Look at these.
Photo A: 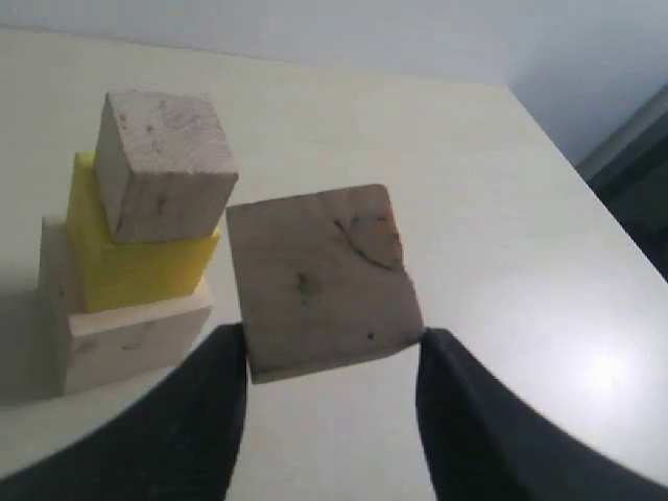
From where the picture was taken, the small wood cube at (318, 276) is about 0.113 meters away.
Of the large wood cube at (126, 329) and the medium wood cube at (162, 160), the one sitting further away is the large wood cube.
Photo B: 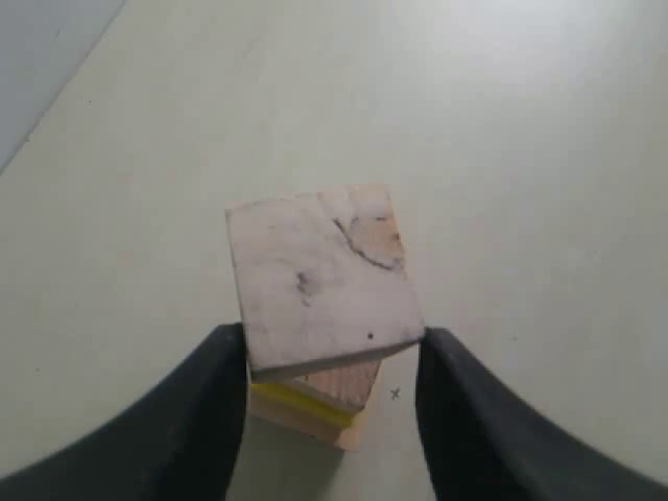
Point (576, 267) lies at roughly 0.436 meters from the camera.
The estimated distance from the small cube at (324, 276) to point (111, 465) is 0.057 meters.
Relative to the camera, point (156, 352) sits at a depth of 0.394 meters.
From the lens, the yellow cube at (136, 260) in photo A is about 0.263 meters away.
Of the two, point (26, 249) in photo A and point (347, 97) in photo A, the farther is point (347, 97) in photo A.
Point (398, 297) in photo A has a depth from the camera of 0.113 meters.
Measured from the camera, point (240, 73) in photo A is 0.608 meters away.
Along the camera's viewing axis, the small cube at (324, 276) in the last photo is 0.113 meters out.
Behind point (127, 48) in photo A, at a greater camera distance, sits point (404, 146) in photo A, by 0.114 meters.
